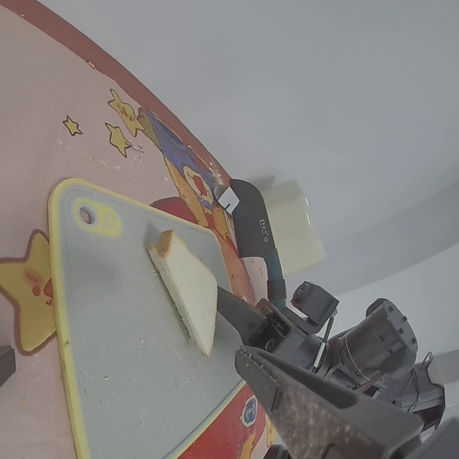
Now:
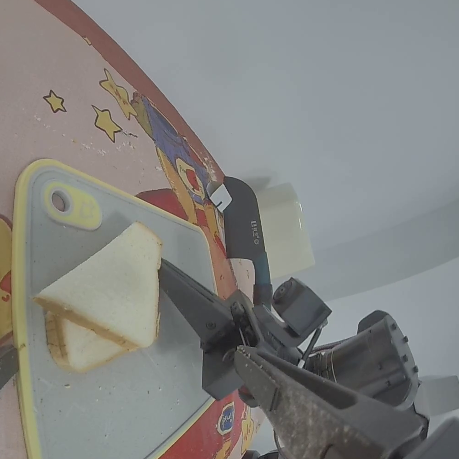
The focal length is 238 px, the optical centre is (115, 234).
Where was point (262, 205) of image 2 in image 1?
[269, 204]
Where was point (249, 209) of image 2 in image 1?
[257, 209]
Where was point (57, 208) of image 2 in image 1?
[85, 221]
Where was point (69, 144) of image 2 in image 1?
[89, 163]
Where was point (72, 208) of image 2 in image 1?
[97, 220]
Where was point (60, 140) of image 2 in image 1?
[81, 161]
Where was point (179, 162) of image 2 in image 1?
[186, 169]
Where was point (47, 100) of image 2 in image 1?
[65, 124]
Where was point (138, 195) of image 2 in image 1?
[152, 204]
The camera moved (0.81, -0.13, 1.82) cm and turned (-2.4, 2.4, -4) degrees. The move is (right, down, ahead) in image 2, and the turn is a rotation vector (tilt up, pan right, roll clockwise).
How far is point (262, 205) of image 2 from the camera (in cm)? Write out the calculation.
In image 1: (269, 204)
Lens distortion: too large to triangulate
Depth ≈ 53.9 cm
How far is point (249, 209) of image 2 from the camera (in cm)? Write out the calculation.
In image 1: (257, 209)
Lens distortion: too large to triangulate
Depth ≈ 38.0 cm
